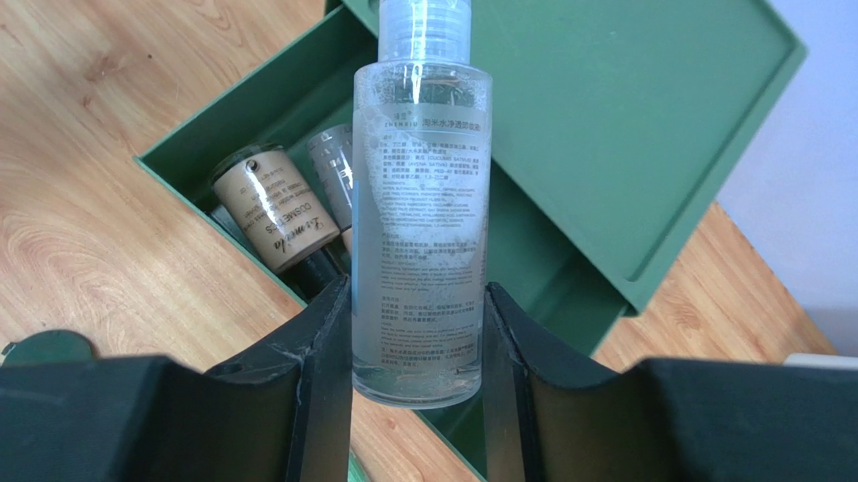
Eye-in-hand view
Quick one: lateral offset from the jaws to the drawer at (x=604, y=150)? Right 8 cm.
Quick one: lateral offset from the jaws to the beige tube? Left 6 cm.
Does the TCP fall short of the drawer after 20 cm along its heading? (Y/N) N.
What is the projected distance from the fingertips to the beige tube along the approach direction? 4 cm.
